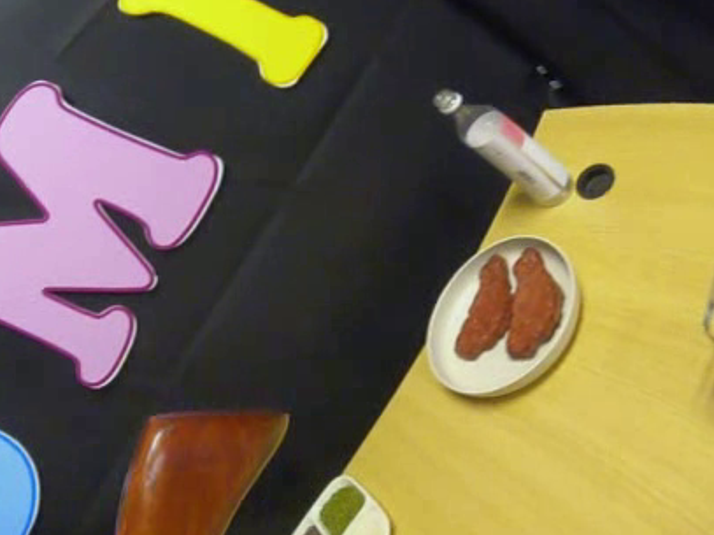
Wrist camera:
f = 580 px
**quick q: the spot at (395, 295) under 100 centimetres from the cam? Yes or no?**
Yes

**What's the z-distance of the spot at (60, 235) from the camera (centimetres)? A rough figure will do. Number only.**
63

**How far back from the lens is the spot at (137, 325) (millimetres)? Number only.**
669

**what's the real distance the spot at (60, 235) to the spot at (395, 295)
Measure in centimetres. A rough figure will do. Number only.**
47

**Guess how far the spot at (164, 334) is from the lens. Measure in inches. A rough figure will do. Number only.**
27

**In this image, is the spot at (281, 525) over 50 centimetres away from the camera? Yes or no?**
Yes

